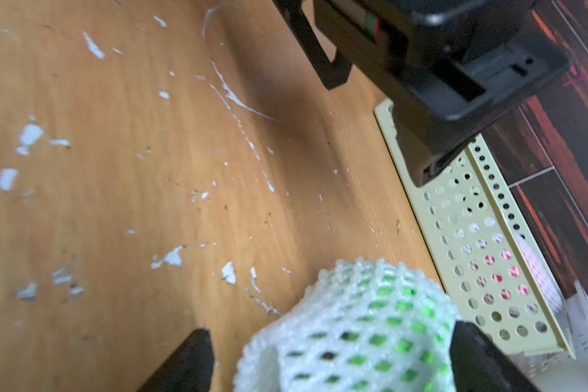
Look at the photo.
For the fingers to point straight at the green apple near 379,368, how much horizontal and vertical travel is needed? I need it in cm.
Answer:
1.6cm to the right and 1.2cm down
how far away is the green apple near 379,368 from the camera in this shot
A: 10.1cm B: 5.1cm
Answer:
A: 10.1cm
